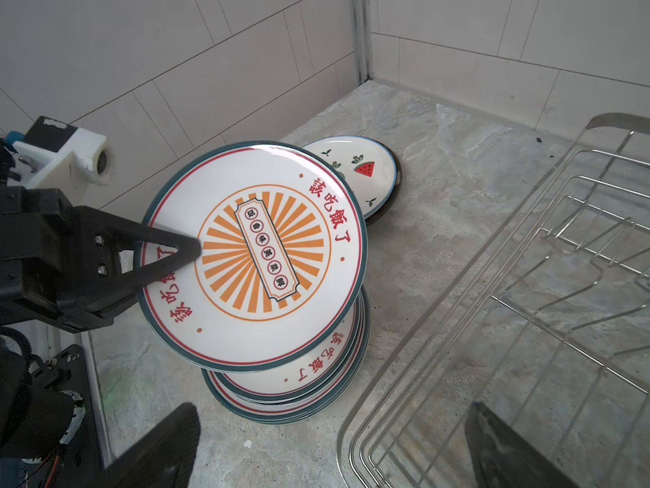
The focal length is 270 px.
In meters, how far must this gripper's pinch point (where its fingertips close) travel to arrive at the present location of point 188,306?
0.155

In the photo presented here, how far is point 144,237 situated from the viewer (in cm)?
20.7

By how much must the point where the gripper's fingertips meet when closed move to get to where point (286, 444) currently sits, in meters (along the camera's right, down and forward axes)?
(-0.038, 0.133, 0.174)

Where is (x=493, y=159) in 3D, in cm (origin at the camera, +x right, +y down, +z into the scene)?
(26.4, -12.1, 43.6)

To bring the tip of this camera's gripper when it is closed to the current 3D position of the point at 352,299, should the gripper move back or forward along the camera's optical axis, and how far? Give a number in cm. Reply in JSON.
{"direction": "forward", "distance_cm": 10.6}

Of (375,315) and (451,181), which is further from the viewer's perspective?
(451,181)

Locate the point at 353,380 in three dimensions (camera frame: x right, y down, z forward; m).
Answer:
(0.030, 0.138, 0.287)

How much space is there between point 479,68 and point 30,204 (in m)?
0.624

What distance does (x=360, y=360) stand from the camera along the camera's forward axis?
266mm

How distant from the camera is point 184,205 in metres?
0.232

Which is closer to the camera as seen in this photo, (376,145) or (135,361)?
(135,361)

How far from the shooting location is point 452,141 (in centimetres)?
48.1

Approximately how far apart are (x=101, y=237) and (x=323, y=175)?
169mm

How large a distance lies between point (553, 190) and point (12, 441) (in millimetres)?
679

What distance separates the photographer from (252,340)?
0.641ft

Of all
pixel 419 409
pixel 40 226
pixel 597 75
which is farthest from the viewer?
pixel 597 75

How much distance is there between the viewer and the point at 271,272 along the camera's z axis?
218 mm

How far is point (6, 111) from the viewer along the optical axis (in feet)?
1.292

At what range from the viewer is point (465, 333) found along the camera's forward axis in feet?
0.959

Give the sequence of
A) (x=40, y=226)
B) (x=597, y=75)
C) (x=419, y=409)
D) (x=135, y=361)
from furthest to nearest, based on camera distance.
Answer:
(x=597, y=75), (x=135, y=361), (x=419, y=409), (x=40, y=226)

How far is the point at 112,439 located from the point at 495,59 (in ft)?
2.458

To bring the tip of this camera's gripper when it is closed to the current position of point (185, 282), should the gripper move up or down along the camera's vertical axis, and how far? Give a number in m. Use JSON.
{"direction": "up", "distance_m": 0.028}

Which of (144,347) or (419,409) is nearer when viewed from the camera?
(419,409)

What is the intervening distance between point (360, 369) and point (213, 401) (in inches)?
6.79

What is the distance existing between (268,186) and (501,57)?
474 mm

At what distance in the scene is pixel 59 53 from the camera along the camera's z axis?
15.80 inches

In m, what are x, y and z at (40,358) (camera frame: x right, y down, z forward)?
(-0.394, 0.147, 0.367)
